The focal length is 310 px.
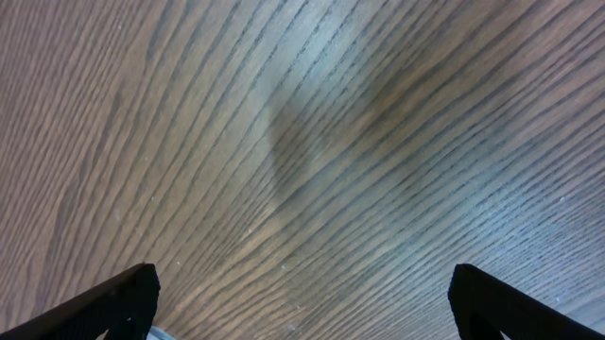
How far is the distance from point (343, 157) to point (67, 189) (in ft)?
0.673

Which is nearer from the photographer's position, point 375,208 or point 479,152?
point 479,152

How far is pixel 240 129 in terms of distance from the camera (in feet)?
0.593

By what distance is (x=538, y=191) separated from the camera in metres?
0.159

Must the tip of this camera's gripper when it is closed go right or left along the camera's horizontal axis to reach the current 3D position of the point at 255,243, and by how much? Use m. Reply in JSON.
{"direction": "left", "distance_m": 0.030}

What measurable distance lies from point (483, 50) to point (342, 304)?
0.567 ft

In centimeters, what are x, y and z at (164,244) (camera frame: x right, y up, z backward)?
(-10.0, -5.5, -22.4)

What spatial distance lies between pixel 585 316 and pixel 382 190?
140 millimetres

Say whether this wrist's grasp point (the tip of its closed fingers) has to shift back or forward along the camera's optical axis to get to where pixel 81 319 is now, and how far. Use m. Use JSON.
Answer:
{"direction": "back", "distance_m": 0.030}

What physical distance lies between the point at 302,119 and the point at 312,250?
86 millimetres

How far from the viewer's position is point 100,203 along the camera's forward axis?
0.223m

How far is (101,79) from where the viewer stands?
189 millimetres

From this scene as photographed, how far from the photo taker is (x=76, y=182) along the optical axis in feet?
0.726

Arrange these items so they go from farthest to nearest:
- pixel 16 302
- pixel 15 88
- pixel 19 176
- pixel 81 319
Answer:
pixel 16 302
pixel 19 176
pixel 15 88
pixel 81 319

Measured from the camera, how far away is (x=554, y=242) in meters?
0.166

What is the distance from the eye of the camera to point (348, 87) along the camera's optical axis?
6.32 inches

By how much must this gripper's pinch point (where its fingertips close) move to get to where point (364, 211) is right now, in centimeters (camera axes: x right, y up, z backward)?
(3.9, 1.0, -8.8)

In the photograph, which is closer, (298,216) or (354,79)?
(354,79)

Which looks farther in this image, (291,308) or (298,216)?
(291,308)

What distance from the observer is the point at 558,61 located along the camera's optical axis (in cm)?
13.8

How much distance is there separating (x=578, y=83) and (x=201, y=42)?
0.186 m

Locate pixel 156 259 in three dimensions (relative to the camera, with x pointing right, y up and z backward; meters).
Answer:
(-0.109, -0.069, -0.231)

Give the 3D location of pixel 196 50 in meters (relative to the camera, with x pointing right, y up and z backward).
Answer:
(-0.058, 0.066, -0.170)

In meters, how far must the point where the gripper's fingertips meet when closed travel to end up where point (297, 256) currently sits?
0.111

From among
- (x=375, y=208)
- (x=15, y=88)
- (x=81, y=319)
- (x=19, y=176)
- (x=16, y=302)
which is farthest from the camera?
(x=16, y=302)

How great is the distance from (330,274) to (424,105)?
0.121 m

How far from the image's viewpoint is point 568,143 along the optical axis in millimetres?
148
